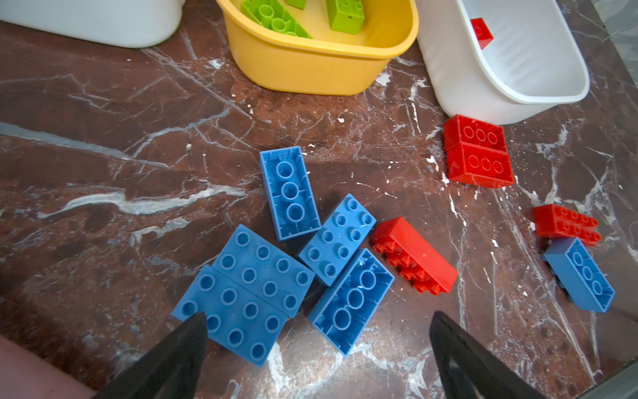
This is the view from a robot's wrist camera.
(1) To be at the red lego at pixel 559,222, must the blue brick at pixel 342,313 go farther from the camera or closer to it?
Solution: farther
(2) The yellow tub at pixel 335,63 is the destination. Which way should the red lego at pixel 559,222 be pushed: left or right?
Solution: left
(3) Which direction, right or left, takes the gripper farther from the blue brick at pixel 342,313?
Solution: left
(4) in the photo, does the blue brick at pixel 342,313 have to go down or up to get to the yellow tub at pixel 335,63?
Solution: up
